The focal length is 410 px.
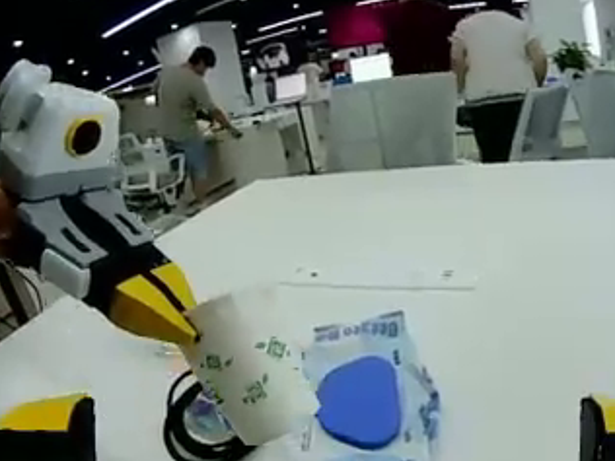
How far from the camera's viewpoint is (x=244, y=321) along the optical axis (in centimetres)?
21.5

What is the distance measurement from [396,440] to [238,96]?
6.05 meters

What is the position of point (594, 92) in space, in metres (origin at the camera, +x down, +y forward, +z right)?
(-0.696, 1.633, 1.450)

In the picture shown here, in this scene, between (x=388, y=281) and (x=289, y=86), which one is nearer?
(x=388, y=281)

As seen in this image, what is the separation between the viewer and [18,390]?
463 millimetres

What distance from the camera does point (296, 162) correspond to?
4651mm

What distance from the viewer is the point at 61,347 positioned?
565mm

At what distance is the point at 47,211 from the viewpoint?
0.700 ft

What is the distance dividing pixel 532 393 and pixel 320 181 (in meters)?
0.93

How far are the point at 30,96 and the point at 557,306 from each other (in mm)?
549

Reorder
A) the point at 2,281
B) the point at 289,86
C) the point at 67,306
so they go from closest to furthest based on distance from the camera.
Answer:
1. the point at 67,306
2. the point at 2,281
3. the point at 289,86

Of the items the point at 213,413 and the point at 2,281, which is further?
the point at 2,281

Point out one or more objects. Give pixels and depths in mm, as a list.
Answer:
- paper cup (246, 368): 214 mm

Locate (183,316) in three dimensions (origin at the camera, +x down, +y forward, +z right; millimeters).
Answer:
(47, 215, -68)

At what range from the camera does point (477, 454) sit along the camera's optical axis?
0.28 metres

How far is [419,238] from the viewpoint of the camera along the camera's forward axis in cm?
69.9

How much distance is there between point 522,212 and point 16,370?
924mm

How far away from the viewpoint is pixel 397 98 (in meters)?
1.26
